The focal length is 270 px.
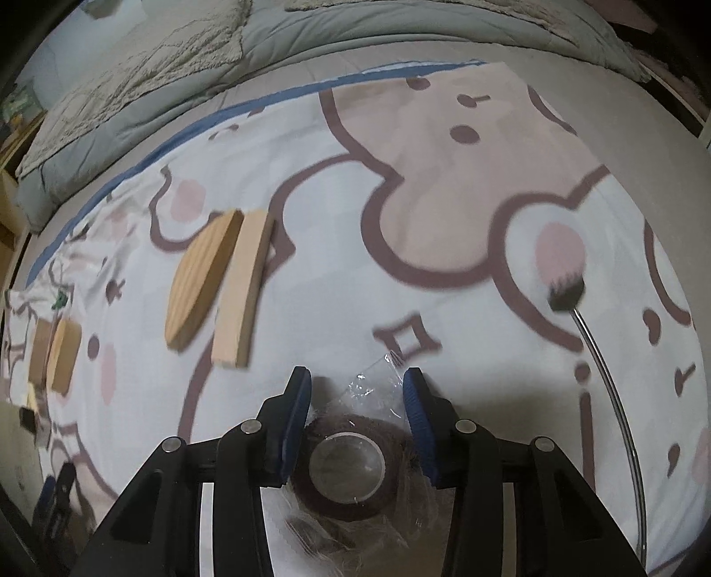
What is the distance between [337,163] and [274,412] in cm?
17.1

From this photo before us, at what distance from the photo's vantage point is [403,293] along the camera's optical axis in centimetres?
13.8

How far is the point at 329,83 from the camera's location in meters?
0.236

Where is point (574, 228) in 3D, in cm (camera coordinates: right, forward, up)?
(14.1, 13.2, 5.0)

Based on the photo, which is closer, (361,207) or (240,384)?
(240,384)

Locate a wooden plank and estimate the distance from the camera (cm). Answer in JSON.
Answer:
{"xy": [242, 289], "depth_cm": 14.2}

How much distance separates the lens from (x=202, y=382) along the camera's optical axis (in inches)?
5.33

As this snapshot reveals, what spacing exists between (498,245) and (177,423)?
21.5 cm

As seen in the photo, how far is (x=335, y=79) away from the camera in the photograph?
250mm

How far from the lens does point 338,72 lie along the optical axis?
0.941 ft

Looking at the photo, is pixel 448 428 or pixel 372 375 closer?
pixel 448 428

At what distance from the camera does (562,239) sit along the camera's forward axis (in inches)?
5.16

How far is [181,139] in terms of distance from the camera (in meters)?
0.220

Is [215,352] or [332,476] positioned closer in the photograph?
[332,476]

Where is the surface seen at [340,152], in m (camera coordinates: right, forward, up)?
(-0.013, 0.185, 0.117)

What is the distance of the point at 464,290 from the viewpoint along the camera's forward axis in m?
0.133

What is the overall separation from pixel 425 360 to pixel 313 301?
0.065 meters

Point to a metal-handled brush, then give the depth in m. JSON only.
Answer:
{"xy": [567, 292], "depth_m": 0.117}

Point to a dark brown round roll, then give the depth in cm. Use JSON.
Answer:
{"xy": [347, 465], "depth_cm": 9.5}

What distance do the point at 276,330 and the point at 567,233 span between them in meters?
0.185
